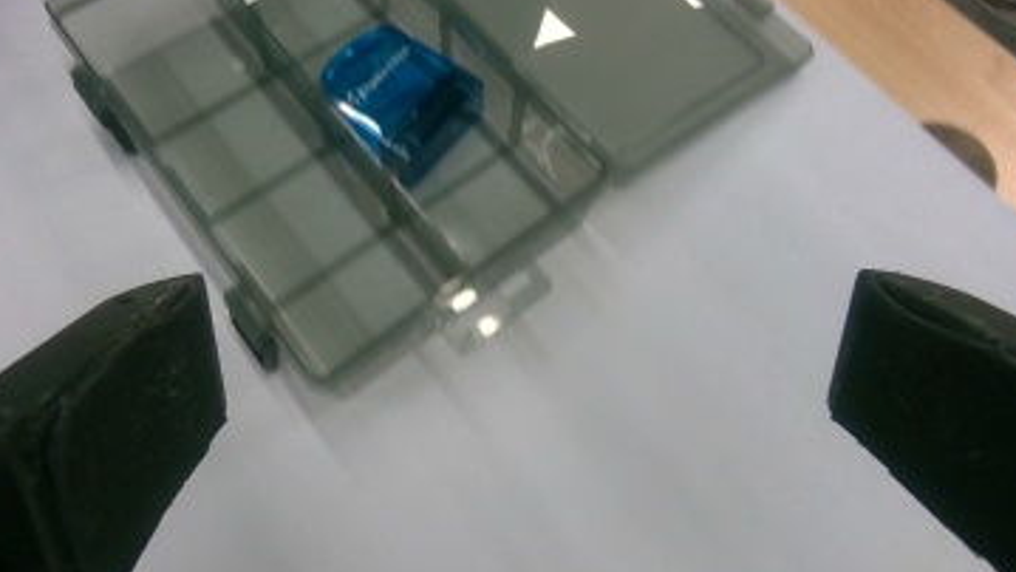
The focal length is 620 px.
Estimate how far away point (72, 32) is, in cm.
25.0
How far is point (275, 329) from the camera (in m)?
0.206
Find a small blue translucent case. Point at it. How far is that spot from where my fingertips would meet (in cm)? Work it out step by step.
Where the fingertips would meet: pixel (528, 352), depth ≈ 11.2 cm
Small blue translucent case: pixel (408, 100), depth ≈ 24.9 cm
Forward = object depth - fingertip depth = 24.9 - 11.2 = 13.7 cm
Right of the fingertips ≈ -3.7 cm
Down from the fingertips ≈ -9.2 cm
Straight-line distance = √(forward² + right² + down²) = √(13.7² + (-3.7)² + (-9.2)²) = 16.9 cm
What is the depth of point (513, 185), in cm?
26.6
